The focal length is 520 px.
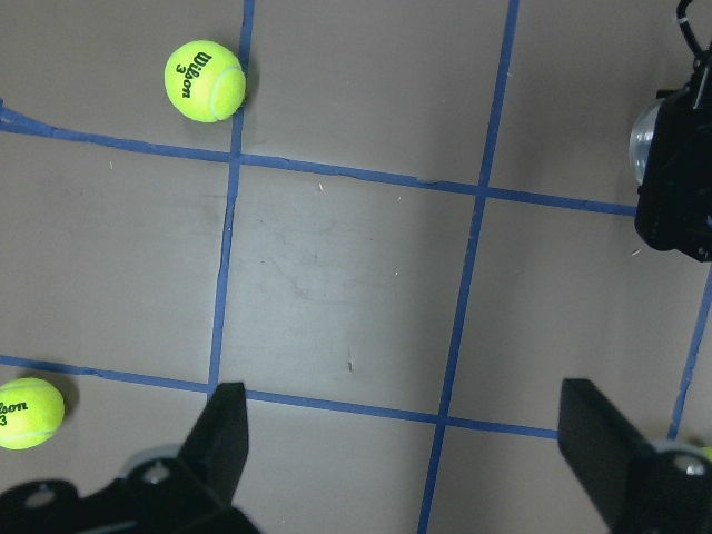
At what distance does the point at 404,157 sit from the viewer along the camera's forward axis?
1.627ft

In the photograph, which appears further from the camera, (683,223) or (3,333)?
(3,333)

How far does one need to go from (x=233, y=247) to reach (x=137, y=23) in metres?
0.223

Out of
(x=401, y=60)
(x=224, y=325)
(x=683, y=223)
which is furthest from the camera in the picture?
(x=224, y=325)

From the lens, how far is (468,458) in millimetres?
547

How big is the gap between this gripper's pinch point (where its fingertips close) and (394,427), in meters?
0.405

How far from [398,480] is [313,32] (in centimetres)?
45.5

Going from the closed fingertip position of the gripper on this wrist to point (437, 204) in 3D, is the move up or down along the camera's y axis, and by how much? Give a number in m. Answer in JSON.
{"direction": "up", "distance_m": 0.098}

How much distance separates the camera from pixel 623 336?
0.523m

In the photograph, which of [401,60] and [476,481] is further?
[476,481]

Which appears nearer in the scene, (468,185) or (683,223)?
(683,223)

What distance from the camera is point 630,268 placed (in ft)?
1.677

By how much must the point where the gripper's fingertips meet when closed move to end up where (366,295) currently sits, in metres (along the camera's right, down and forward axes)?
(-0.010, -0.009, 0.360)

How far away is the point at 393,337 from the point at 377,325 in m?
0.020

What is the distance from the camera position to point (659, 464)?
102 millimetres

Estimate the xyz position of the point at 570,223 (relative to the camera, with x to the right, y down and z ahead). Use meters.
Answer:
(0.199, -0.041, 0.504)

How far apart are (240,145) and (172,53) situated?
0.316 feet

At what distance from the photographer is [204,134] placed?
19.46 inches

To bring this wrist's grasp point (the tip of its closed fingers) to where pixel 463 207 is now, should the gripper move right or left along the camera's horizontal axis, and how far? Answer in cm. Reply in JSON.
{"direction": "right", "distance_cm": 8.3}

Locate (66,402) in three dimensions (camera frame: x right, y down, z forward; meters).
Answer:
(-0.312, 0.143, 0.541)

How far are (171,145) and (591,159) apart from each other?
0.400 m

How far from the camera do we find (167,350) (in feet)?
1.741

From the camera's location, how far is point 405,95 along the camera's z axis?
1.596 ft

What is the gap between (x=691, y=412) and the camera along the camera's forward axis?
21.07 inches

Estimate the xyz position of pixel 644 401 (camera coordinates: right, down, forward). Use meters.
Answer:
(0.287, 0.140, 0.534)

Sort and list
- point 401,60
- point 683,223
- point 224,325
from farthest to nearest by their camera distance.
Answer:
point 224,325 > point 401,60 > point 683,223

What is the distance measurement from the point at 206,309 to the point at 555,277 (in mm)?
349
